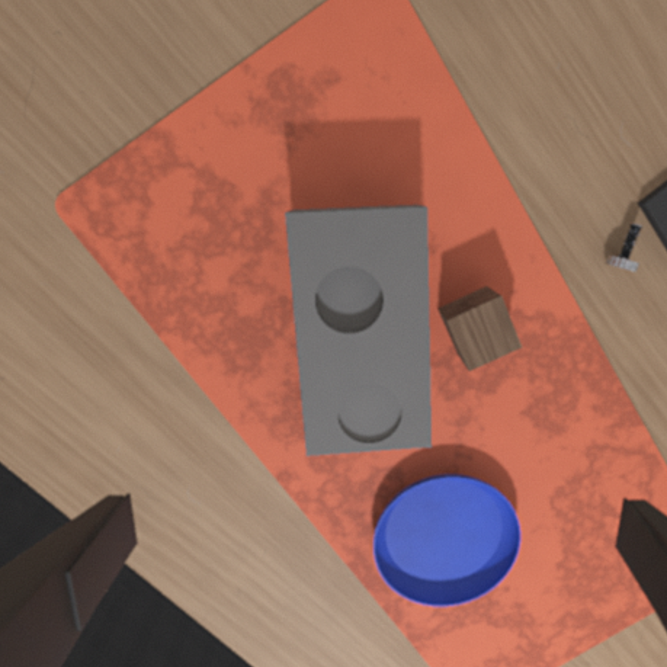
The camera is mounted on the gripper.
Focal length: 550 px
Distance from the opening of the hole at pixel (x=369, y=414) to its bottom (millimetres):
4 millimeters
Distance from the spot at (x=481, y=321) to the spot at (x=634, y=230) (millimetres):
114 millimeters
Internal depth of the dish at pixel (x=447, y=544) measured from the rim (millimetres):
14 millimeters
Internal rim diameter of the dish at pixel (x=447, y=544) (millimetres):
101 millimeters
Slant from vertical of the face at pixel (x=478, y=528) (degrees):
90 degrees
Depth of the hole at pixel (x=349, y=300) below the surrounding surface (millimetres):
9 millimeters
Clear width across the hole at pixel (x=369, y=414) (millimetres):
38 millimeters
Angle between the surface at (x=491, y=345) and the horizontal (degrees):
0 degrees
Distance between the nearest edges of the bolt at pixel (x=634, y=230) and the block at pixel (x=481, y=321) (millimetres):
73 millimeters
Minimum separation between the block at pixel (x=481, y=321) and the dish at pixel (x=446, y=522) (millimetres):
80 millimeters
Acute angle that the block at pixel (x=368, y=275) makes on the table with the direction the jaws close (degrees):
87 degrees
